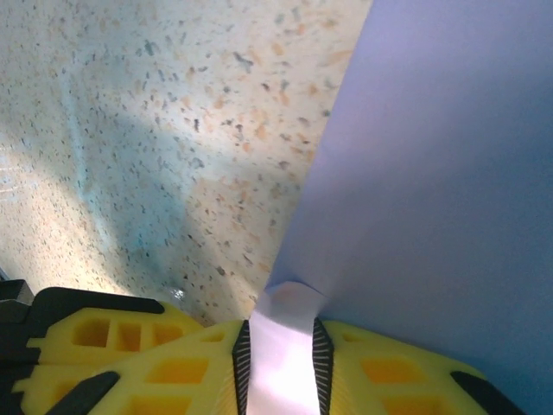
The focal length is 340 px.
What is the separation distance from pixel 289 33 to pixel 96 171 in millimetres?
119

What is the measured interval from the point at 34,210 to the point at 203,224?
0.19 m

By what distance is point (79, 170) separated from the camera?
0.545ft

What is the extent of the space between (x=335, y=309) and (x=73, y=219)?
0.17 m

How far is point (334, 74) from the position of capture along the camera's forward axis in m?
0.07

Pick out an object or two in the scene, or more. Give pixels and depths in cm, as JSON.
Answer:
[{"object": "sheet", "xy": [432, 173], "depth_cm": 6.3}]

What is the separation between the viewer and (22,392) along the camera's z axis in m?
0.09

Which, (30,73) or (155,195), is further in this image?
(30,73)

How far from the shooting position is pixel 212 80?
3.59 inches

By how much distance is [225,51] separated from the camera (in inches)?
3.36

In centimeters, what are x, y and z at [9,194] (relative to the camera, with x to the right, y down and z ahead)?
(-21.5, -1.3, 26.7)

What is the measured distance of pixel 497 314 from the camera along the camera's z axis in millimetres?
63

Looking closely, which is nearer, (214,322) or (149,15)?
(149,15)

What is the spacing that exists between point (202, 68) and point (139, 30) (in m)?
0.03

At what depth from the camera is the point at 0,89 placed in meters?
0.20

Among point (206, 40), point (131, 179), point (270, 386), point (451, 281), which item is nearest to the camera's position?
point (451, 281)

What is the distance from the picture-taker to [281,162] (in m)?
0.09

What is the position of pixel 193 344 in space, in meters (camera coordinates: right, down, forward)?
(-0.019, 0.029, 0.074)
